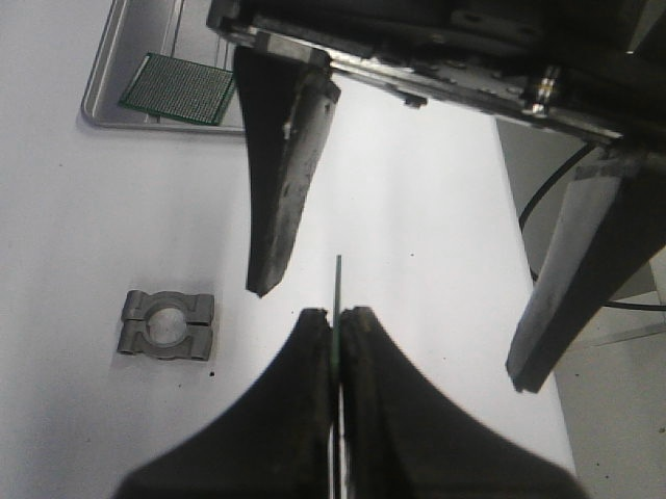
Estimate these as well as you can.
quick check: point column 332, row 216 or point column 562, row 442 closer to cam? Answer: point column 562, row 442
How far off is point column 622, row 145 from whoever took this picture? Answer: 14cm
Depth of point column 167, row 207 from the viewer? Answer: 36cm
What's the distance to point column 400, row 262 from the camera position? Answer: 35cm
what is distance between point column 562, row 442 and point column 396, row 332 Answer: 11cm
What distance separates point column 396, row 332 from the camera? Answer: 33cm
